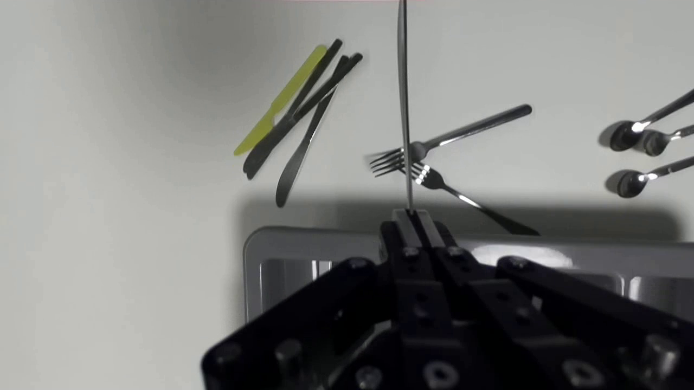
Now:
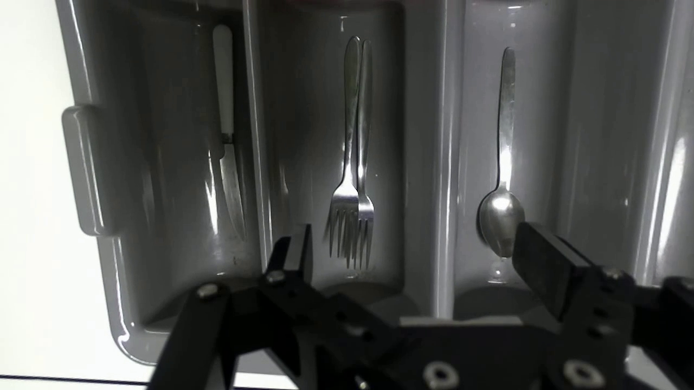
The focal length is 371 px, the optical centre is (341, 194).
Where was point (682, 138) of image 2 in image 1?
hidden
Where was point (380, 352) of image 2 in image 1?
on the gripper
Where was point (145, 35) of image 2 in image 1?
[281, 264]
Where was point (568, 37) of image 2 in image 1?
hidden
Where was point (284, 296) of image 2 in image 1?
on the gripper
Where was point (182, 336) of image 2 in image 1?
on the gripper
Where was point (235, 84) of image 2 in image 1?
hidden
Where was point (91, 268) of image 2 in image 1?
out of view
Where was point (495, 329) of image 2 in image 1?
on the gripper
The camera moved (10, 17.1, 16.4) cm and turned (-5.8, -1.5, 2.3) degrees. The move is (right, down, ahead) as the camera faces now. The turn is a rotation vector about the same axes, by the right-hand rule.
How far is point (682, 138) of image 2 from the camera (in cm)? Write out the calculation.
Match in image 1: hidden, so can't triangulate
Depth by eye: about 30.2 cm
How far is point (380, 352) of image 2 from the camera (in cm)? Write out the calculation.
Match in image 1: it moves with the camera, so can't triangulate
Depth by eye: about 7.9 cm
